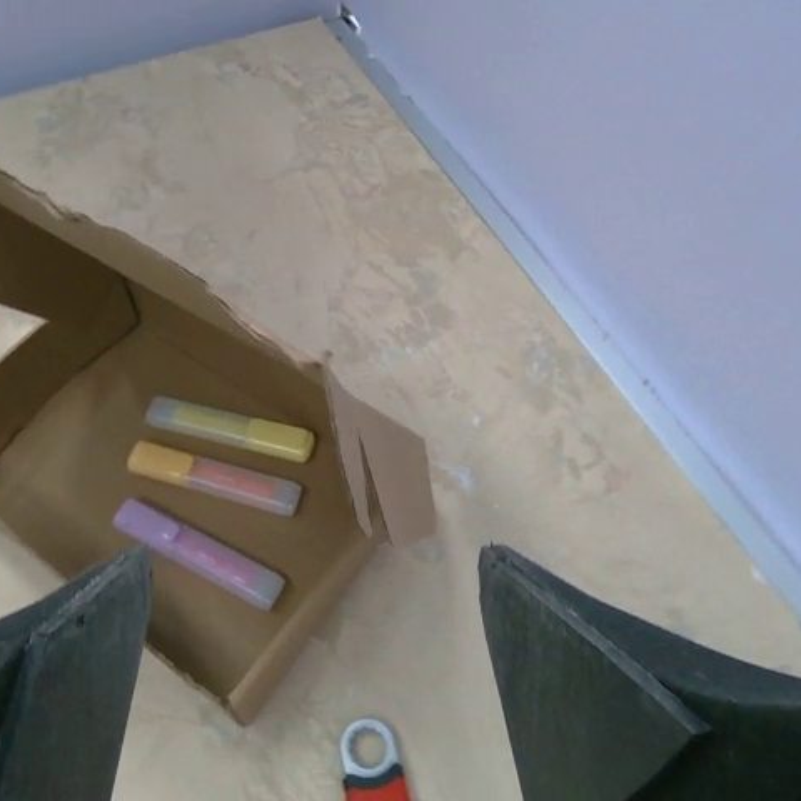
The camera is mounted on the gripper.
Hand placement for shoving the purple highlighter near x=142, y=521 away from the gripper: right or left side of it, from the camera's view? right
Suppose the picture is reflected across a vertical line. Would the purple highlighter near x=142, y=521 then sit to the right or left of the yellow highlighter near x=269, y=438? right
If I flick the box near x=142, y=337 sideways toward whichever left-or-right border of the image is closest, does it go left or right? left
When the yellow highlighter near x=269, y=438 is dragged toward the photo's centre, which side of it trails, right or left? left
